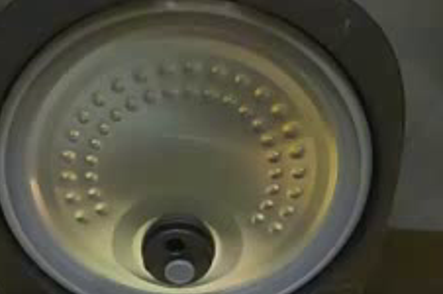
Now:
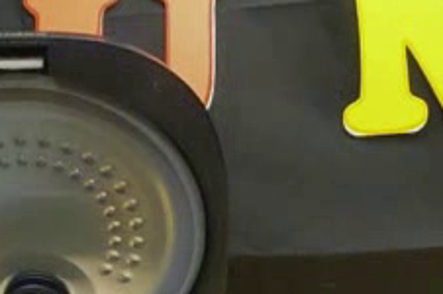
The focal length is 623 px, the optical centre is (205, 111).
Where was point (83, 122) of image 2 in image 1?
[263, 55]
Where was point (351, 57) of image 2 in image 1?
out of view
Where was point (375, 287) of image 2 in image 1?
out of view
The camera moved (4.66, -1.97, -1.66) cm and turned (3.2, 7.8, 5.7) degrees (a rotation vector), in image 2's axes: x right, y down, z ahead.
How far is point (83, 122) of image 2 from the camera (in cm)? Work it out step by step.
In image 1: (263, 55)
Lens distortion: too large to triangulate
Depth by eye ≈ 30.7 cm
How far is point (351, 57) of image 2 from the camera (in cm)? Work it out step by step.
In image 1: out of view, so can't triangulate
Depth by eye ≈ 79.0 cm
